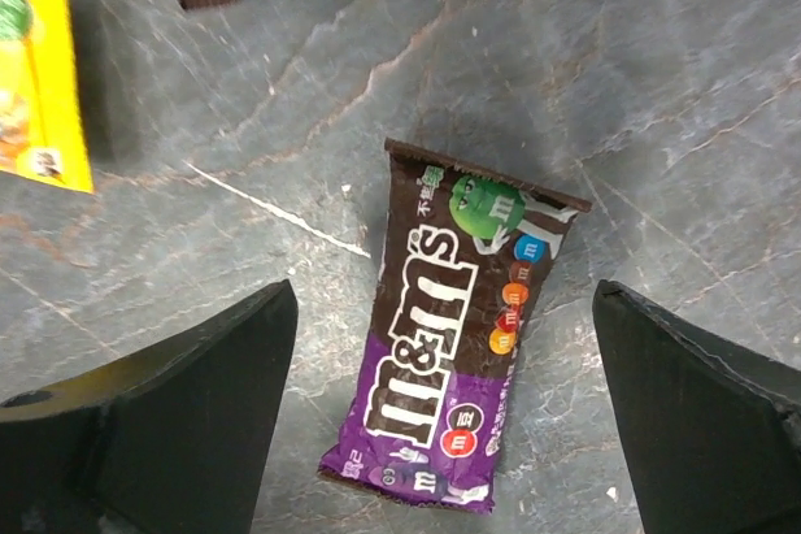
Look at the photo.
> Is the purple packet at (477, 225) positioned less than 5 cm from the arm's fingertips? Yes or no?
Yes.
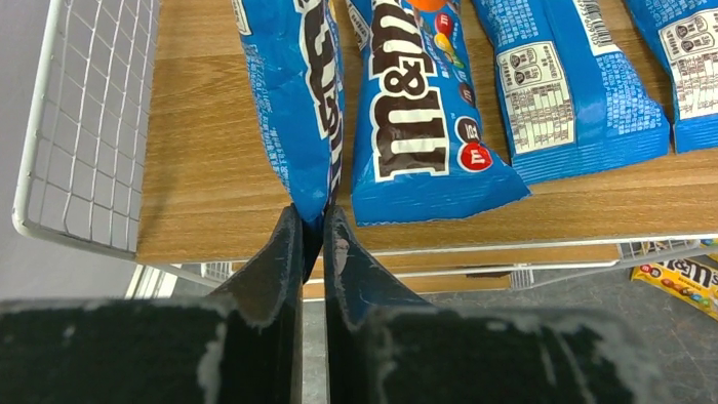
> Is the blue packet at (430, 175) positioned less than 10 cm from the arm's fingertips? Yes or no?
Yes.
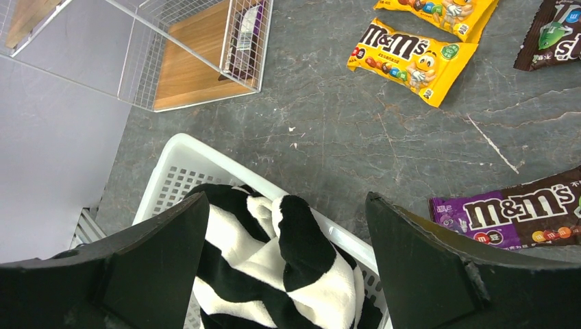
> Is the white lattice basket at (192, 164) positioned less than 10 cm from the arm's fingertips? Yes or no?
No.
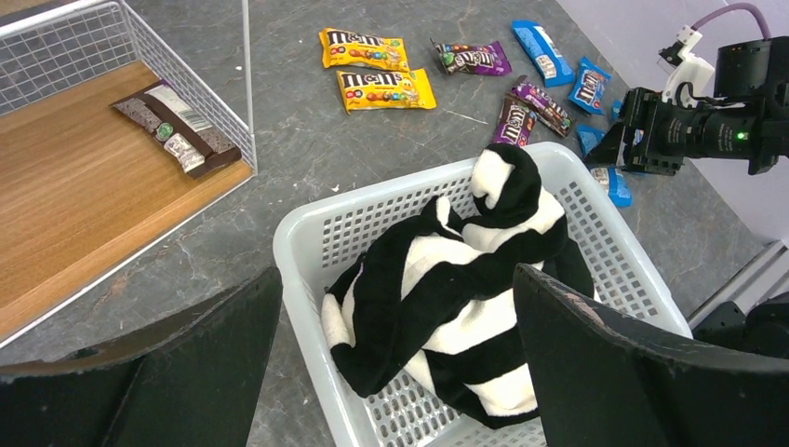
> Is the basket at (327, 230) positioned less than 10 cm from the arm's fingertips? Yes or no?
No.
